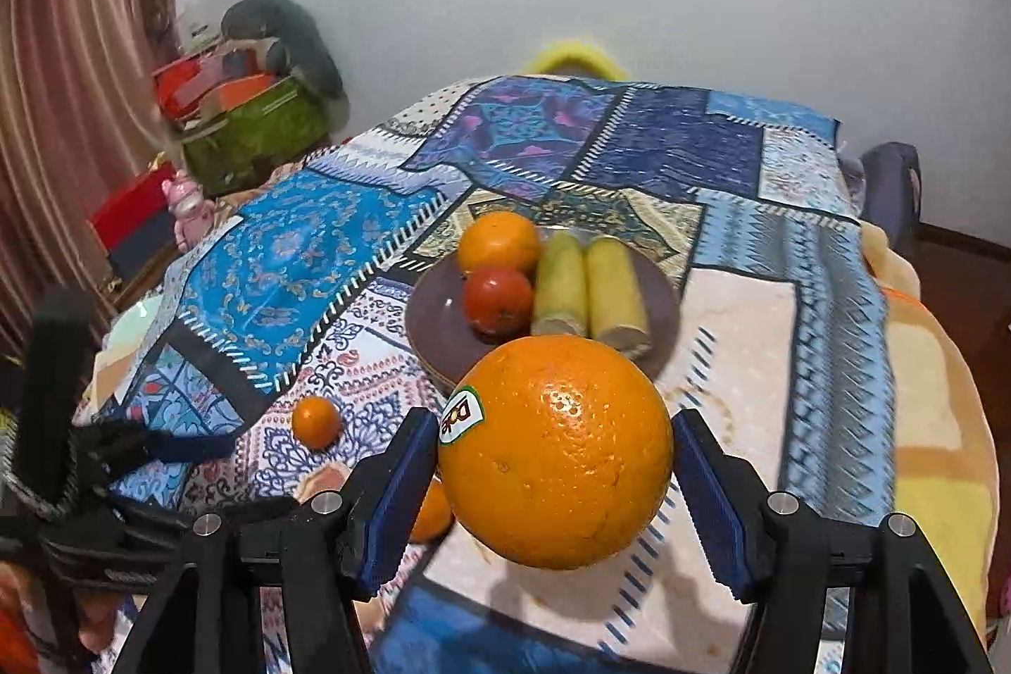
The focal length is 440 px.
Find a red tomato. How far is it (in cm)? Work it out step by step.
Pixel: (494, 293)
Endpoints: (462, 302), (532, 302)
Span in the image = 532 - 462 = 70 px
True span ~ 4.6 cm
Distance = focal length * true span / span in the image = 440 * 4.6 / 70 = 28.9 cm
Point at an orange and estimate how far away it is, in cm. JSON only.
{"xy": [553, 436], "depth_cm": 9.6}
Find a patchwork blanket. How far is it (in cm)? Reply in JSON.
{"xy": [815, 366], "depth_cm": 26.2}
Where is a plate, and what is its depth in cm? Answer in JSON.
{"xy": [448, 347], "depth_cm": 28.4}
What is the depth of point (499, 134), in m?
0.51
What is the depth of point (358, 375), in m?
0.29
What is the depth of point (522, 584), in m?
0.18
